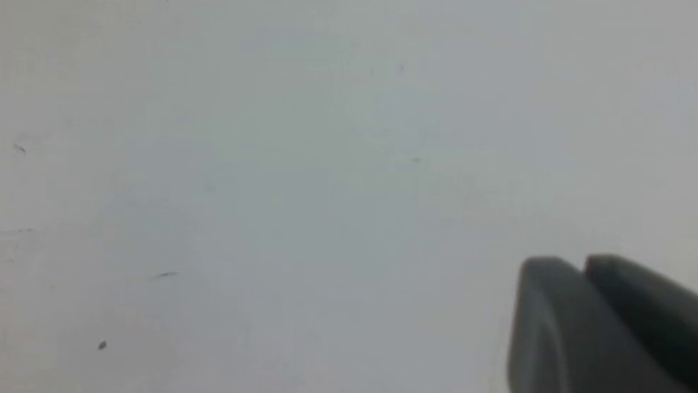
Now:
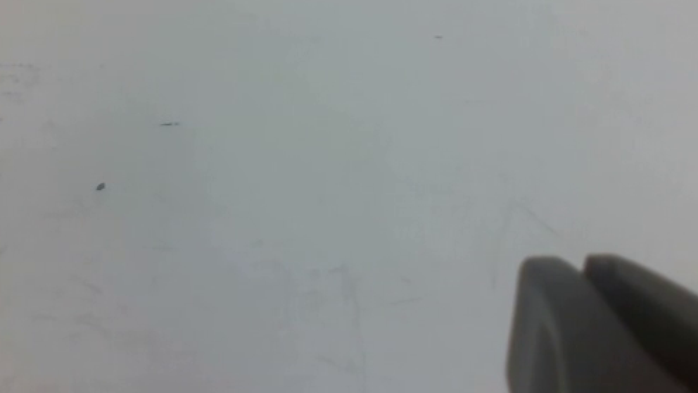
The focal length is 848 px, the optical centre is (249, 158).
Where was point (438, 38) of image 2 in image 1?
[413, 159]
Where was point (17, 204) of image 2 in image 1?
[23, 373]
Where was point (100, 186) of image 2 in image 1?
[102, 344]
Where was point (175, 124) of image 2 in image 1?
[169, 273]
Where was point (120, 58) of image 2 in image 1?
[113, 212]
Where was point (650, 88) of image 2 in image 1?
[621, 186]
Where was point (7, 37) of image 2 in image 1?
[5, 204]
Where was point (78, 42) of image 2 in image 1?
[72, 201]
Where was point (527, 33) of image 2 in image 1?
[497, 144]
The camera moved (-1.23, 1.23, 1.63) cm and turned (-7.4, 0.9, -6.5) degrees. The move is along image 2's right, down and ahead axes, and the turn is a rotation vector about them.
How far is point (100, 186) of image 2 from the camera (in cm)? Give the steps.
In image 1: (102, 344)
Lens distortion: small
With the camera's turn undone = (102, 344) rotated by (7.4, -0.9, 6.5) degrees = (77, 214)
Disparity in y = 214 - 186 = 28 px
Pixels from centre = 214 - 158 = 56 px
Depth = (focal length × move down - pixels from centre × move ahead) / disparity = (848 × 1.23 - 56 × 1.63) / 28 = (1043.04 - 91.28) / 28 = 951.76 / 28 = 34.0 cm
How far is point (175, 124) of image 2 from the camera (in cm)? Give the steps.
In image 1: (169, 273)
Lens distortion: small
With the camera's turn undone = (169, 273) rotated by (7.4, -0.9, 6.5) degrees = (150, 153)
Disparity in y = 153 - 124 = 29 px
Pixels from centre = 153 - 158 = -5 px
Depth = (focal length × move down - pixels from centre × move ahead) / disparity = (848 × 1.23 - (-5) × 1.63) / 29 = (1043.04 - (-8.15)) / 29 = 1051.19 / 29 = 36.2 cm
